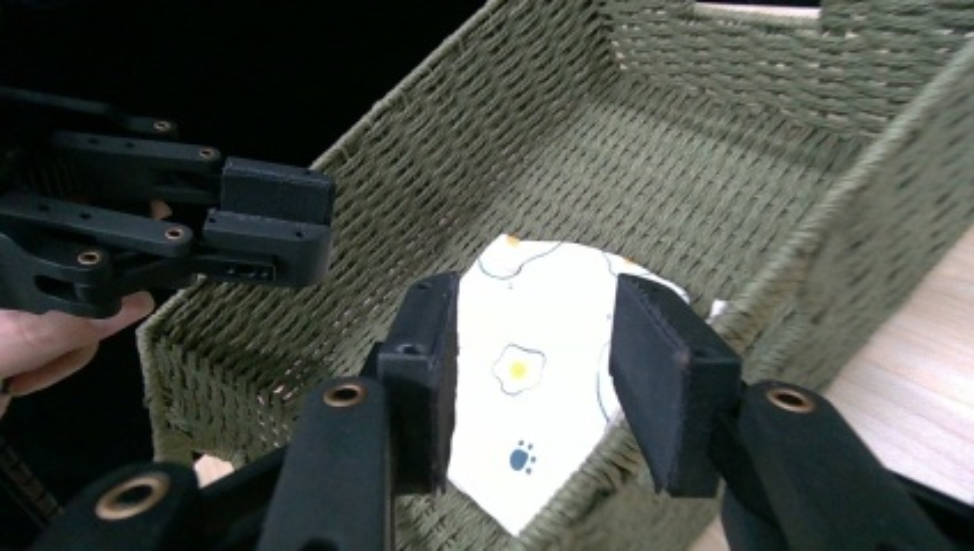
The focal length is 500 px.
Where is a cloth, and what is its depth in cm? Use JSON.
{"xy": [529, 379], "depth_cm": 27.4}
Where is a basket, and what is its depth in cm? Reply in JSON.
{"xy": [713, 70], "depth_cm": 33.3}
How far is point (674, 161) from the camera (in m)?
0.337
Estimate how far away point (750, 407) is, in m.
0.067
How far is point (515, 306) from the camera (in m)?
0.299
